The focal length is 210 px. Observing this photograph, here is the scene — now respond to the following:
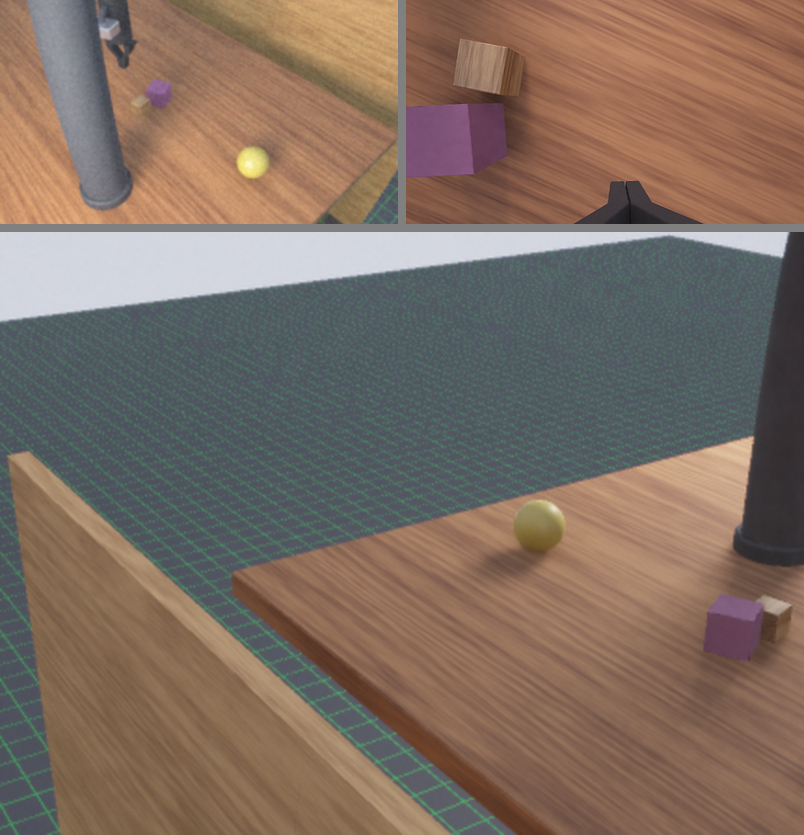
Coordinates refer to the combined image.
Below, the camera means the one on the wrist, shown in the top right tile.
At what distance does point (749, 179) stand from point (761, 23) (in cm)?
12.1

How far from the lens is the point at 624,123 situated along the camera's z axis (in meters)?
0.161

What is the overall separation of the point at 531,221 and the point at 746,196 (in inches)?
6.78

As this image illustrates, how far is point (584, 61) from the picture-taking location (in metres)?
0.159

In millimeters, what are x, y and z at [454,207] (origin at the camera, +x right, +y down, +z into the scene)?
(-121, 76, 165)

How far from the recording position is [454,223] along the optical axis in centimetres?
16.6

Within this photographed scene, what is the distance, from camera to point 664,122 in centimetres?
16.1

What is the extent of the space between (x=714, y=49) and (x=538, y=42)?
0.135 m

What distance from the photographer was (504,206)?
0.165m

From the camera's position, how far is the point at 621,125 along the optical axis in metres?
0.161

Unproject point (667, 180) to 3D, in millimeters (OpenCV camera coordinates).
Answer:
(49, 54, 163)

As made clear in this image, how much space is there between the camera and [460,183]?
0.164 meters

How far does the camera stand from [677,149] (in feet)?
0.530

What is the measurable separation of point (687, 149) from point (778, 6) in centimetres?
12.7
